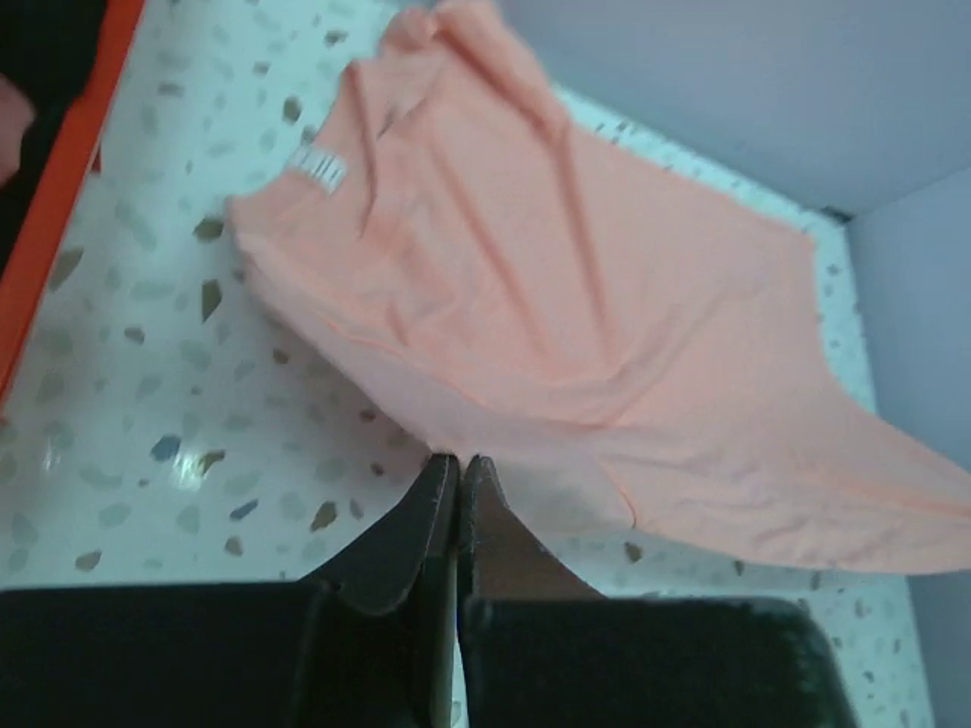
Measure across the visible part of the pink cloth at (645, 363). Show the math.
Actual size ≈ 59.5 cm
Edge pixels: (329, 118), (913, 571)
Size in pixels = sqrt((913 - 329)^2 + (571 - 118)^2) = 739 px
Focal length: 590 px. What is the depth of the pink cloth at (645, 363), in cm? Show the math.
Depth = focal length * actual size / size in pixels = 590 * 59.5 / 739 = 47.5 cm
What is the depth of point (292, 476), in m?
0.349
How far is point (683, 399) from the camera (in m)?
0.525
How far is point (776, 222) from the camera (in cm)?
69.1
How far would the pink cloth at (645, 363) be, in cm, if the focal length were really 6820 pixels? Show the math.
Depth = focal length * actual size / size in pixels = 6820 * 59.5 / 739 = 549.1 cm
